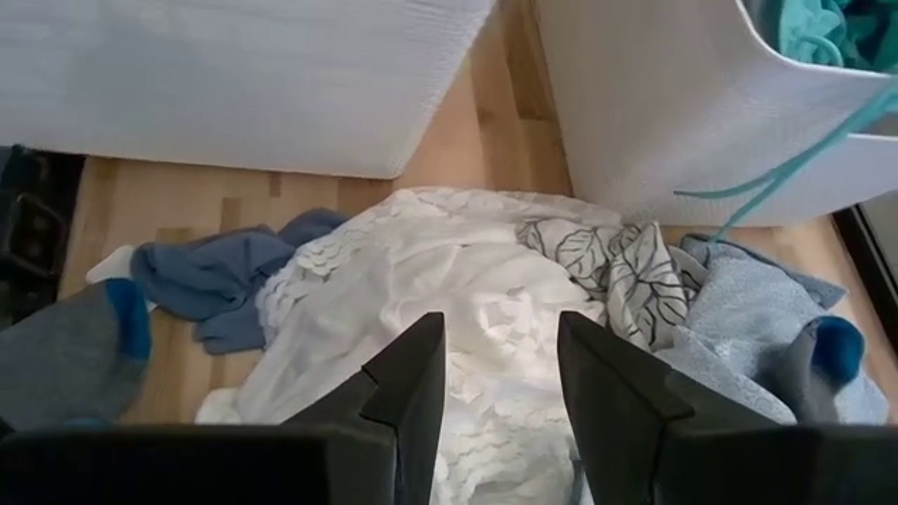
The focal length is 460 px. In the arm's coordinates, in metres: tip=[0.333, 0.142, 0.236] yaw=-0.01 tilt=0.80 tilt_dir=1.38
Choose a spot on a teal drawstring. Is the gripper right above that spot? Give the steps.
Teal drawstring: at (789, 170)
Where the gripper would land: (405, 416)
Error right in the image: about 0.252 m
Error up in the image: about 0.160 m
Image right, in the arm's axes = (cos(yaw), sin(yaw)) = (cos(-0.01), sin(-0.01)) = (1.000, -0.010)
Image up, in the arm's axes = (-sin(yaw), cos(yaw)) = (0.010, 1.000)
Move = error right * image right + error up * image up = 0.252 * (1.000, -0.010) + 0.160 * (0.010, 1.000) = (0.254, 0.157) m
New position = tip + move = (0.333, 0.142) + (0.254, 0.157) = (0.587, 0.299) m
Length of the move = sqrt(0.254^2 + 0.157^2) = 0.299 m
Lined up (within 0.02 m)? 0.299 >= 0.02, so no
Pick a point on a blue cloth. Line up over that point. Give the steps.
Blue cloth: at (223, 274)
Where the gripper would land: (405, 416)
Error right in the image: about -0.133 m
Error up in the image: about 0.089 m
Image right, in the arm's axes = (cos(yaw), sin(yaw)) = (cos(-0.01), sin(-0.01)) = (1.000, -0.010)
Image up, in the arm's axes = (-sin(yaw), cos(yaw)) = (0.010, 1.000)
Move = error right * image right + error up * image up = -0.133 * (1.000, -0.010) + 0.089 * (0.010, 1.000) = (-0.132, 0.090) m
New position = tip + move = (0.333, 0.142) + (-0.132, 0.090) = (0.201, 0.232) m
Length of the move = sqrt((-0.132)^2 + 0.090^2) = 0.160 m
Lined up to begin with (within 0.02 m)? 0.160 >= 0.02, so no
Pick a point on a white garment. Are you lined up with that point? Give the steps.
White garment: at (420, 281)
Where the gripper would land: (405, 416)
Error right in the image: about 0.002 m
Error up in the image: about 0.086 m
Image right, in the arm's axes = (cos(yaw), sin(yaw)) = (cos(-0.01), sin(-0.01)) = (1.000, -0.010)
Image up, in the arm's axes = (-sin(yaw), cos(yaw)) = (0.010, 1.000)
Move = error right * image right + error up * image up = 0.002 * (1.000, -0.010) + 0.086 * (0.010, 1.000) = (0.003, 0.086) m
New position = tip + move = (0.333, 0.142) + (0.003, 0.086) = (0.336, 0.228) m
Length of the move = sqrt(0.003^2 + 0.086^2) = 0.086 m
Lined up (within 0.02 m)? 0.086 >= 0.02, so no
